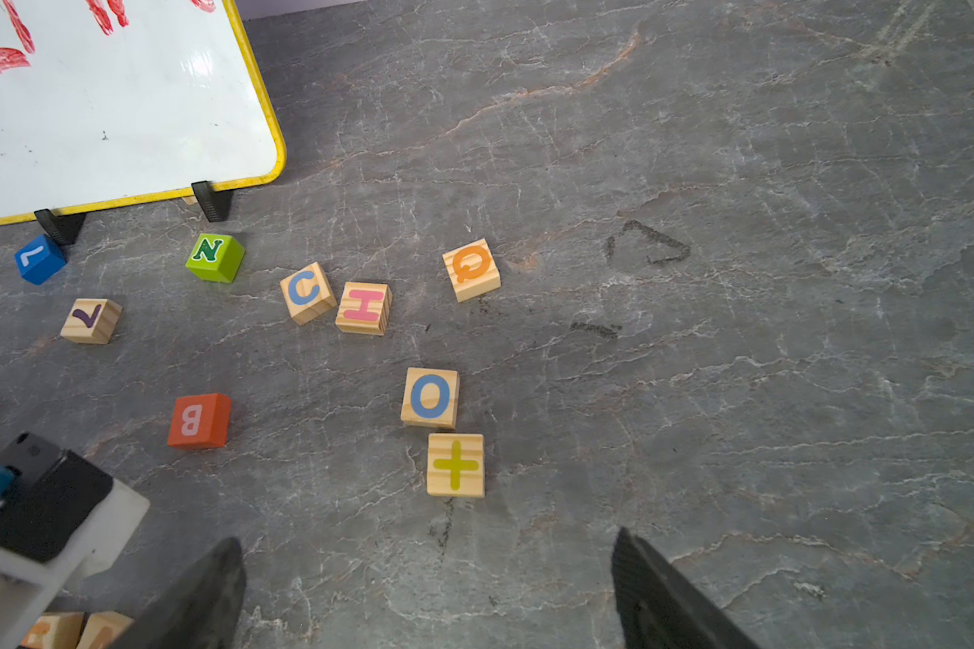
- Question for the scene: gripper goes 0.6 m ahead in its facing direction — is the blue block at [40, 258] still beyond it? Reply YES or NO.
= NO
- Looking down the gripper's axis, how far ahead of the tips is the green block at [218, 253], in m?
= 0.238
- teleop check: sideways distance from claw to the blue block at [40, 258], in m? Count left as positive.
= +0.324
- Which way must you shift to be aligned with the green block at [218, 253]: left or right?
= left
- Moving forward 0.1 m along where it's aimed, does the hand stay short of the orange block at [201, 412]? Reply YES or NO.
= YES
- What lateral offset separates the orange block at [201, 412] from the gripper's fingertips, in m? Positive means left.
= +0.143
